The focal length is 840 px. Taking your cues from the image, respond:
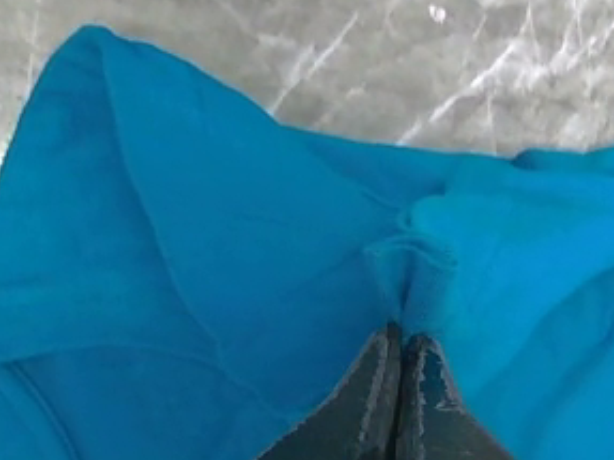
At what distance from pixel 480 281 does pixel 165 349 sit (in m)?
0.107

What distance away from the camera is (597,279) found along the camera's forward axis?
1.111ft

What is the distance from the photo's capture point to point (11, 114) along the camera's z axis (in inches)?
11.29

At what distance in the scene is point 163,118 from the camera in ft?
0.837

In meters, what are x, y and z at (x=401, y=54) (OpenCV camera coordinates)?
(0.037, -0.068, 0.325)

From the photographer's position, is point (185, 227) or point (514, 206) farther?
point (514, 206)

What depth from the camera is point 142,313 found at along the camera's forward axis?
285mm

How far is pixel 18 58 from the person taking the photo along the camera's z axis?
0.288m

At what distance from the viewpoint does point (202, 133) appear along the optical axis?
0.847 ft

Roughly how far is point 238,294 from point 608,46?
0.204 meters

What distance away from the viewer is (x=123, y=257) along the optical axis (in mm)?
286

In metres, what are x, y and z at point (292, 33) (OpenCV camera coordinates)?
(-0.005, -0.072, 0.313)

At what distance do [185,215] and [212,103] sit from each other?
3.6 cm

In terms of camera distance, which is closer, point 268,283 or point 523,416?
point 268,283

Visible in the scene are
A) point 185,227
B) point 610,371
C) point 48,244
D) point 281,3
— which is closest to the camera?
point 185,227

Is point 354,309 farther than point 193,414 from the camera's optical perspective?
No

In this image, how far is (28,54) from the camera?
28.9cm

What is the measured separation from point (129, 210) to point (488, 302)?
4.85 inches

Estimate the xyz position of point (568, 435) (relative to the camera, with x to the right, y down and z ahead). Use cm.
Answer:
(10.7, 8.5, 33.1)

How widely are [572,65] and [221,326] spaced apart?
0.191 metres

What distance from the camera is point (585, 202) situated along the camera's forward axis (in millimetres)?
304

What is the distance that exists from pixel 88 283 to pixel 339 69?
11.8 centimetres

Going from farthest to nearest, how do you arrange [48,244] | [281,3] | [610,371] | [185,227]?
[610,371]
[281,3]
[48,244]
[185,227]
